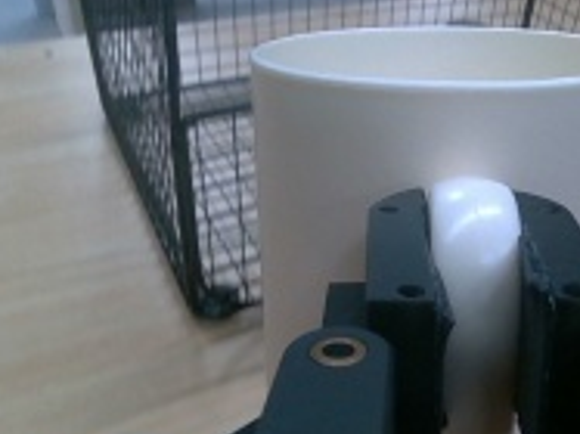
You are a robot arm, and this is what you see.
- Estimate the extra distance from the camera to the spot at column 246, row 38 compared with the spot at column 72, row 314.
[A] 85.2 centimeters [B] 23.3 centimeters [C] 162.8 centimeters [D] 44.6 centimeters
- B
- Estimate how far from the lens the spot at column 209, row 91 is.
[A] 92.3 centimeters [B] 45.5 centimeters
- B
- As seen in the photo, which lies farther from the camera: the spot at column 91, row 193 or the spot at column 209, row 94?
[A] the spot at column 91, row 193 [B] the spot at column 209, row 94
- B
